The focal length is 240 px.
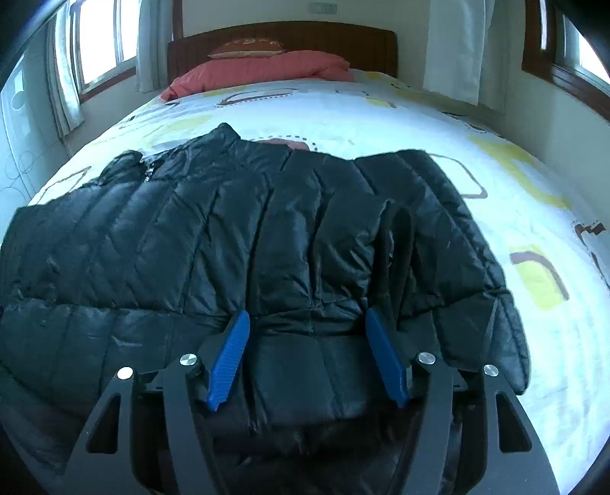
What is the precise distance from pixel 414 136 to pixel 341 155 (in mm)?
175

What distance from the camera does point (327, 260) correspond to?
12.2 centimetres

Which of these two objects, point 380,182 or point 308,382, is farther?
point 380,182

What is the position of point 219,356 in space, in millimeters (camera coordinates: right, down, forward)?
(-32, 36, 75)

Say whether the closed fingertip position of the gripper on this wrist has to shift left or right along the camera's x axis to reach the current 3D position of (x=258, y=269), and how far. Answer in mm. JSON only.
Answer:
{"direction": "left", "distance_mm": 27}

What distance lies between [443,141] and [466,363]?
395mm

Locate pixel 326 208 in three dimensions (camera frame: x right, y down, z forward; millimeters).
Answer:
(11, -30, 142)

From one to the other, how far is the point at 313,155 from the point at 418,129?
0.977 ft

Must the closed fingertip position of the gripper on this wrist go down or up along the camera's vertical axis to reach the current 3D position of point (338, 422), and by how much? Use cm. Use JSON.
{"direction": "down", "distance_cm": 3.3}

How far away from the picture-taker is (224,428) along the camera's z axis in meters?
0.073

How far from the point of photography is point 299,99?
47.9cm

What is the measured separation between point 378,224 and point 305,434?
0.115 meters

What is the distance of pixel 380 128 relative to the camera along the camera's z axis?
1.114ft

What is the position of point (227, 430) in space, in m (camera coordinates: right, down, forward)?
(-0.034, 0.072, 0.073)

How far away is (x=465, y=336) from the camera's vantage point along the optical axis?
95 millimetres

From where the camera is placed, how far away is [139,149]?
32.3cm

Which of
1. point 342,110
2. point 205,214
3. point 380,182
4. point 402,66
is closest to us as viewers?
point 205,214

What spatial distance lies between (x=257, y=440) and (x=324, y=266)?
0.298ft

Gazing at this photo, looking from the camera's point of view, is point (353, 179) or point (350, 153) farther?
point (350, 153)

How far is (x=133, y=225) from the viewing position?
4.81 inches

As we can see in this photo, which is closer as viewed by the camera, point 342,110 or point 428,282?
point 428,282

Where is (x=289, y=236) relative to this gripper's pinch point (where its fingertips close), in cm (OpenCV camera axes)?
(-1.2, -4.8, 0.0)

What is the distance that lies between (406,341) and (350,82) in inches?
39.08

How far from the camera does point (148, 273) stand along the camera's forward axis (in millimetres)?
110

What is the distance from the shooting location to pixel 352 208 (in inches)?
5.48

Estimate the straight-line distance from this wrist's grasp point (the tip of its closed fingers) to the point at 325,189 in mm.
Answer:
90

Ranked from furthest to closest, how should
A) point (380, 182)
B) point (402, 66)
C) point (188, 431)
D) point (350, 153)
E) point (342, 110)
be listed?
point (402, 66) → point (342, 110) → point (350, 153) → point (380, 182) → point (188, 431)
